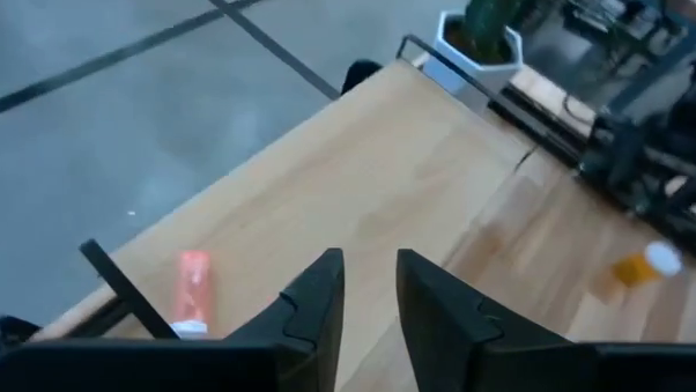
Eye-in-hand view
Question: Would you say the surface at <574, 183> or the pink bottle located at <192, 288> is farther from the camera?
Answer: The surface at <574, 183>

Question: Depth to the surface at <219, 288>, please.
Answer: 29.1 centimeters

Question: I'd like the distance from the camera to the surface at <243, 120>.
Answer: 162.9 centimeters

